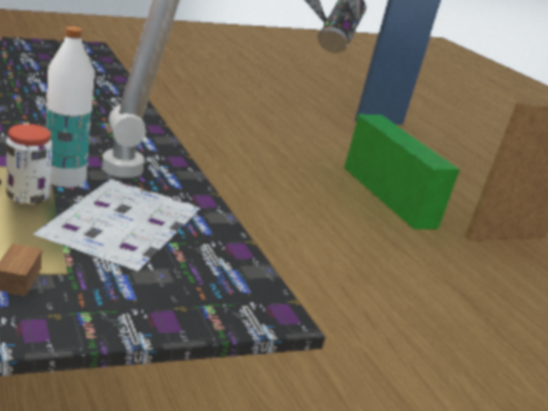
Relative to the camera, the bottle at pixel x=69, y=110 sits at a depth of 1.36 meters.
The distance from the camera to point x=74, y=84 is 1.34 meters.
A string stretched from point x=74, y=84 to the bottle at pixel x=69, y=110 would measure 0.05 meters.
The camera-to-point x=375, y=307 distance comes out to 2.51 meters.
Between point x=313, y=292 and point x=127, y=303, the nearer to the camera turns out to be point x=127, y=303.
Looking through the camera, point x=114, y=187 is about 1.47 meters away.
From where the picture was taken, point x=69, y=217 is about 1.32 meters away.
